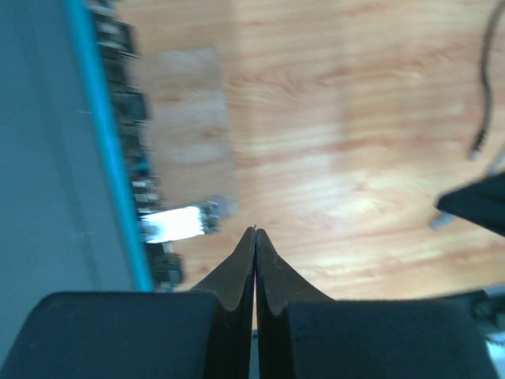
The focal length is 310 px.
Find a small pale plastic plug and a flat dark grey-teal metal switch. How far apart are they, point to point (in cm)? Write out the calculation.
Small pale plastic plug: pixel (182, 222), depth ≈ 13.3 cm
Flat dark grey-teal metal switch: pixel (47, 159), depth ≈ 11.4 cm
Gap in the image plane ≈ 5.2 cm
Depth gap = 13.3 - 11.4 = 1.9 cm
Total distance = √(gap in the image plane² + depth gap²) = √(5.2² + 1.9²) = 5.5 cm
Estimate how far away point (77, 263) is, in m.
0.122
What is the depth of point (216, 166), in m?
0.423
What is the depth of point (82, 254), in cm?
12.2
